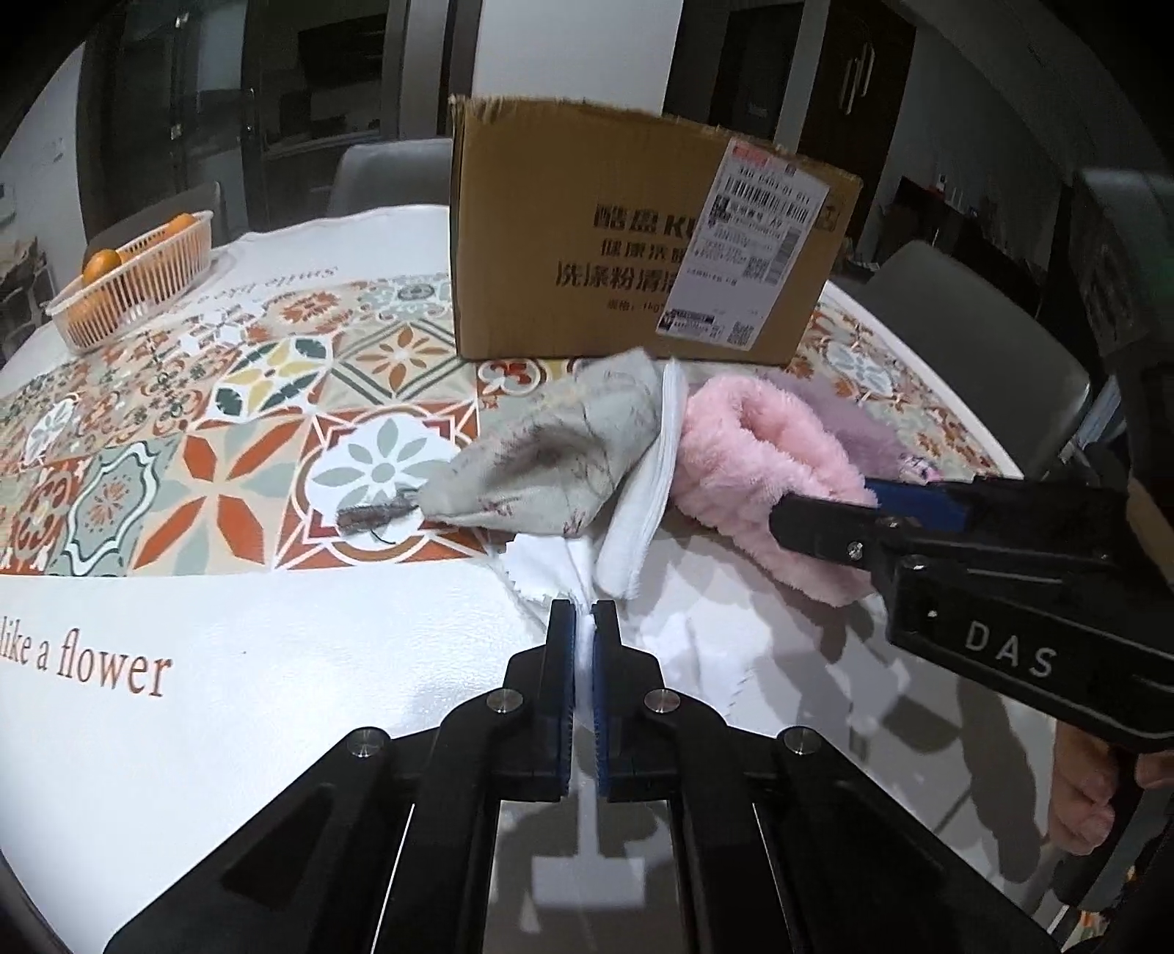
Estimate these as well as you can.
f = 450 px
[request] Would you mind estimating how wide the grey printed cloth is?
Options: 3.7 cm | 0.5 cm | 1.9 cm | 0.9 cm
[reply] 3.7 cm
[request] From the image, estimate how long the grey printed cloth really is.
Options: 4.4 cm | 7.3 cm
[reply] 7.3 cm
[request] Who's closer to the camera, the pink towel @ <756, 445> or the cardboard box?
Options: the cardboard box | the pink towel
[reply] the pink towel
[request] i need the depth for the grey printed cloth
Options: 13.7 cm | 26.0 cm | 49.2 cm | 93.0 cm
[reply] 13.7 cm
